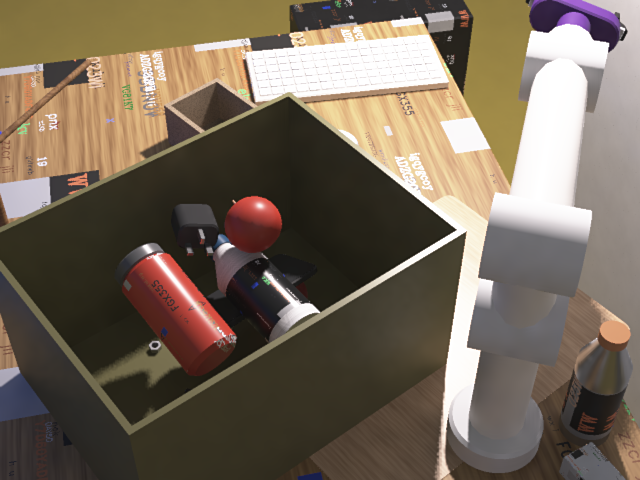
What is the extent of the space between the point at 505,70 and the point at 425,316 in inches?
81.05

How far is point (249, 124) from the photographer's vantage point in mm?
1182

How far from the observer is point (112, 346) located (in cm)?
120.7

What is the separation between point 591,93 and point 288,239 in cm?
43.8

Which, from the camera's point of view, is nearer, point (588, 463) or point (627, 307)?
point (588, 463)

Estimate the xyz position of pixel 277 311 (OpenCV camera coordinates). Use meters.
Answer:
(-0.045, 0.075, 1.066)

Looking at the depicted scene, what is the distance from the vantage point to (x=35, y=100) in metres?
1.549

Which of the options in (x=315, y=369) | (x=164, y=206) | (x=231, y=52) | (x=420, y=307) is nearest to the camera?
(x=315, y=369)

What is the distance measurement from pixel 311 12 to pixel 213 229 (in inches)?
56.26

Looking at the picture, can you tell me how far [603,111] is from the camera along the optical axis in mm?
1676

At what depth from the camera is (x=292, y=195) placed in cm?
130.6

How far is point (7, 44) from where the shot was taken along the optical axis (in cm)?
309.8

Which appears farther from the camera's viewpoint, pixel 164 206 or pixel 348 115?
pixel 348 115

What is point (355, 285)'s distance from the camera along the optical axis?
1.278m

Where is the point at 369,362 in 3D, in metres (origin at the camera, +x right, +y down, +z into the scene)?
(0.052, 0.129, 1.068)

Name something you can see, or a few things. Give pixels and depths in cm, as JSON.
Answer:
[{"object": "jar", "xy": [175, 309], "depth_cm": 105.0}, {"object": "plug", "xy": [195, 227], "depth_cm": 110.8}]

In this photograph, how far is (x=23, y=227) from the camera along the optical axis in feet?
3.447

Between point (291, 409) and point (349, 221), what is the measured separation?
283mm
